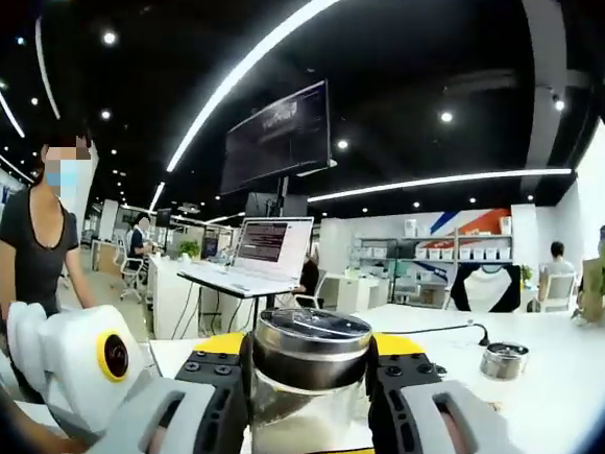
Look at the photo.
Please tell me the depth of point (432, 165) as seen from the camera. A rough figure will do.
around 3.4 metres
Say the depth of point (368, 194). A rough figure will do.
around 5.2 metres
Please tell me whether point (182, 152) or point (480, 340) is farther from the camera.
point (182, 152)
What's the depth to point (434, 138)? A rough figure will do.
around 2.8 metres
